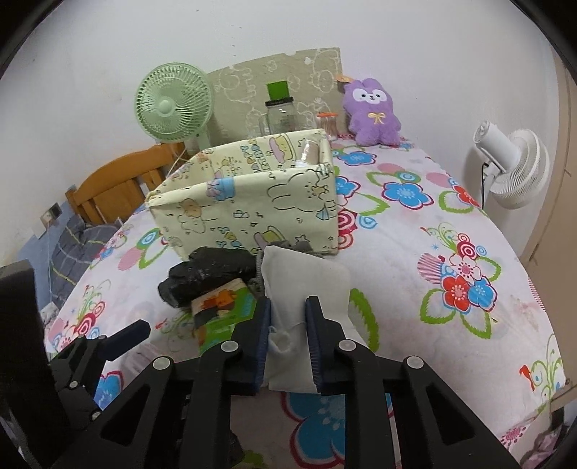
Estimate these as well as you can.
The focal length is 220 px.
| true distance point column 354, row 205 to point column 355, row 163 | 0.16 m |
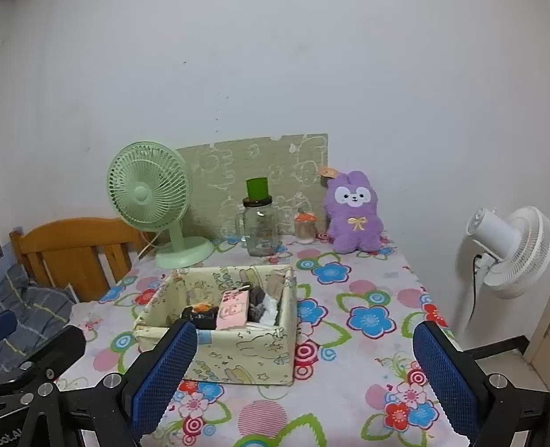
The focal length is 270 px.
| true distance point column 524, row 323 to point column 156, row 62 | 1.84 m |
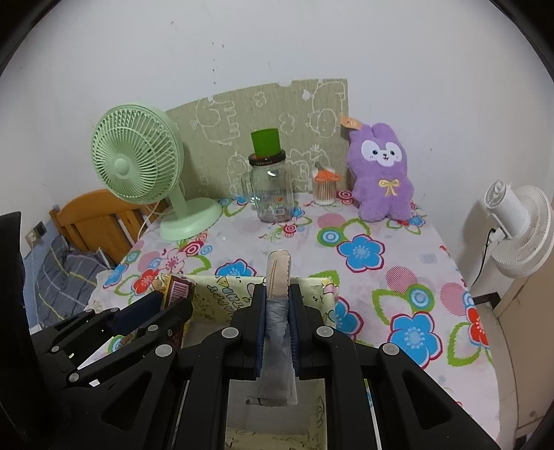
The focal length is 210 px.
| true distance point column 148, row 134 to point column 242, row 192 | 0.32 m |
